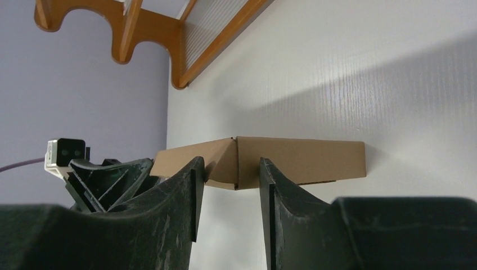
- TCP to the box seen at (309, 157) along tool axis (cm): 1.8
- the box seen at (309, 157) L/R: right
